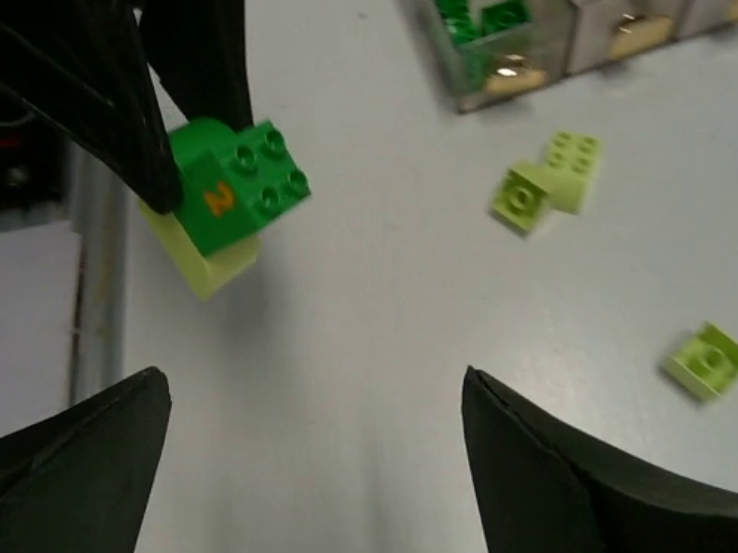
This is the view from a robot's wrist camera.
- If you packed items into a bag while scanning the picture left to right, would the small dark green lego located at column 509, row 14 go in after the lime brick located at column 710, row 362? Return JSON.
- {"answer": "no"}
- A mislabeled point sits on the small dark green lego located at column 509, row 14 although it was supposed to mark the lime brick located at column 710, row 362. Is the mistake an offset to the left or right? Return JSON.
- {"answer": "left"}
